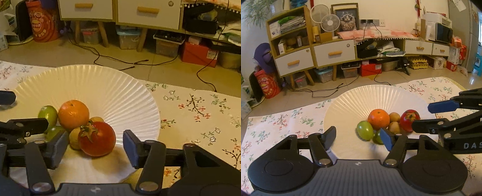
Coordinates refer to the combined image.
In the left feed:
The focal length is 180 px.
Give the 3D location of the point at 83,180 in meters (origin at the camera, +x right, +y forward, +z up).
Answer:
(-0.032, 0.157, -0.078)

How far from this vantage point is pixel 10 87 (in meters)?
0.302

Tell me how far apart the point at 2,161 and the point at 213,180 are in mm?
86

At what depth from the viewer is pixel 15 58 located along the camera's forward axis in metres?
1.089

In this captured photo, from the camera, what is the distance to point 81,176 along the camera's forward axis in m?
0.162

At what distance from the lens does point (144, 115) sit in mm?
221

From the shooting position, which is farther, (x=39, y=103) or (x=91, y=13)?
(x=91, y=13)

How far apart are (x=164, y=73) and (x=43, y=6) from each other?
3.057ft

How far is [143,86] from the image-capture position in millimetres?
250

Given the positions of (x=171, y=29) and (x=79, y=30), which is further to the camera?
(x=79, y=30)

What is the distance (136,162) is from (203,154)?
4.0 cm

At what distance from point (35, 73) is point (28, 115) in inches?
5.70

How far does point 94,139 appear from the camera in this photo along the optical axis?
17.2 centimetres

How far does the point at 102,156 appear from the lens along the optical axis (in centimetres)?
19.1

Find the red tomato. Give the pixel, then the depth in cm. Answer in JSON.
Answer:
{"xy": [97, 139], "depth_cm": 17.3}

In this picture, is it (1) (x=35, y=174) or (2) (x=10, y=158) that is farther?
(2) (x=10, y=158)

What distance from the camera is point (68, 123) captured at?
0.211 metres

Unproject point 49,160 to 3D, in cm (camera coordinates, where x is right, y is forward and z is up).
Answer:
(-3.7, 8.7, -3.4)
